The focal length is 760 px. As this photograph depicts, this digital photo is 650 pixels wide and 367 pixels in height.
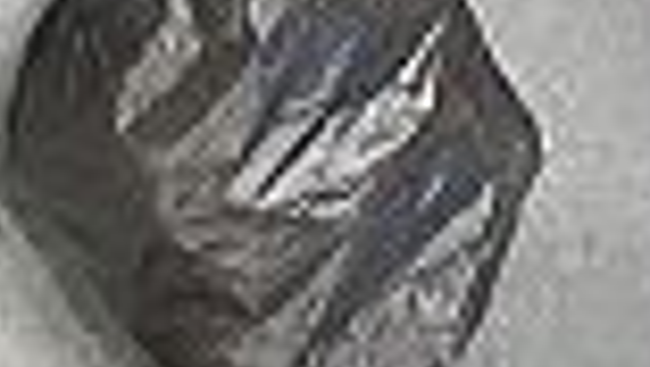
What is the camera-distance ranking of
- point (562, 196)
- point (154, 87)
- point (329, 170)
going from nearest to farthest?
1. point (154, 87)
2. point (329, 170)
3. point (562, 196)

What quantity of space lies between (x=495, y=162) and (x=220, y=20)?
0.210 meters

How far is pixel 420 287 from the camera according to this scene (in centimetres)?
44.7

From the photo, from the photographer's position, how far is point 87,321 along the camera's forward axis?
49.9cm

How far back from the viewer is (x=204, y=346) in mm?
393

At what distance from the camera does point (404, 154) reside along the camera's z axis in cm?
40.7

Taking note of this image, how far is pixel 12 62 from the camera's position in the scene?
1.590 ft

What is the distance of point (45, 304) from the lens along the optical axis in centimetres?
48.5

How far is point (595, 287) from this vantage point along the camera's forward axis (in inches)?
31.44

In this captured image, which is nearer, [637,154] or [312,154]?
[312,154]

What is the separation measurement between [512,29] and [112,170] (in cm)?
50.9

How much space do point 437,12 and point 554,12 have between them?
41.3 centimetres

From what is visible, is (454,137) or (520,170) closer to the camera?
(454,137)

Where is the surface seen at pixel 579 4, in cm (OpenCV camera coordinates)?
(26.4, -18.7, 81.2)

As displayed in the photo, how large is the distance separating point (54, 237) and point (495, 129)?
0.293 metres

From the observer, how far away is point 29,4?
493 mm

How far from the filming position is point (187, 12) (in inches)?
13.37

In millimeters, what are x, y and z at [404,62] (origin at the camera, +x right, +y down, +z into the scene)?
(41, -63, 401)

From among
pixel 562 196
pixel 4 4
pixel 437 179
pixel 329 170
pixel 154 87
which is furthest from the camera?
pixel 562 196

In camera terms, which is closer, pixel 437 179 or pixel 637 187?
pixel 437 179

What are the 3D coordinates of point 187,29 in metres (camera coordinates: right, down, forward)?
(-0.063, -0.070, 0.340)

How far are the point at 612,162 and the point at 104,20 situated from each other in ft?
2.067

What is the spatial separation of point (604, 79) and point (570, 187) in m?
0.132
